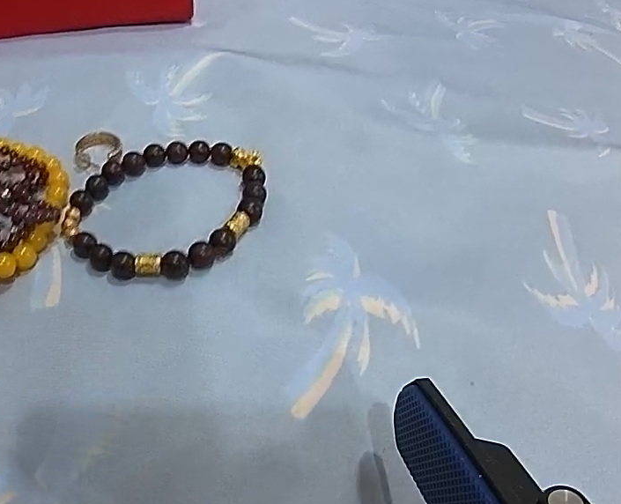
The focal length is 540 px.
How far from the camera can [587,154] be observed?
0.221 m

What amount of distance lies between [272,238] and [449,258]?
58mm

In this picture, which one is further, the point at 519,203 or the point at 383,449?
the point at 519,203

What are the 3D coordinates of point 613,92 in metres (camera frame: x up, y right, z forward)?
(0.085, 0.177, 0.266)

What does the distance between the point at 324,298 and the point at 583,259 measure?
0.328 ft

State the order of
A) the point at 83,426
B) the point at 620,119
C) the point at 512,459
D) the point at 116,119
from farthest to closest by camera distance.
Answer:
the point at 620,119 → the point at 116,119 → the point at 83,426 → the point at 512,459

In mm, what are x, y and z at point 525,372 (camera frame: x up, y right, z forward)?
(-35, 65, 151)

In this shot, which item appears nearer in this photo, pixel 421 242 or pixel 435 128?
pixel 421 242

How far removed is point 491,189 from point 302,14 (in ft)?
0.475

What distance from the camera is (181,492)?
0.385ft

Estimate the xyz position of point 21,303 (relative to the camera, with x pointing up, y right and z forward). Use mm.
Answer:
(-16, -84, 144)

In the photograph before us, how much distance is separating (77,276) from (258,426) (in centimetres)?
7.1

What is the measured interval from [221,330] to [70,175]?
0.276 feet

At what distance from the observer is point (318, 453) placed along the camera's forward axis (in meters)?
0.129

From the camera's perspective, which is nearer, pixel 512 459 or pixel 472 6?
pixel 512 459

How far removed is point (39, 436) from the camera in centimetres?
12.0

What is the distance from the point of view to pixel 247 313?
0.497ft

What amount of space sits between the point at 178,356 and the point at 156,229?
47 millimetres

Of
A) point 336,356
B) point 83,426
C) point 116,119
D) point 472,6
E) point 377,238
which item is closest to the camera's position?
point 83,426

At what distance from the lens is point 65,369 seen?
0.436 feet

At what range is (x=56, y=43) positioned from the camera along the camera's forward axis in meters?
0.231

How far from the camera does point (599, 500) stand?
0.417 feet

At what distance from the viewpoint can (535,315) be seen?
16.4cm
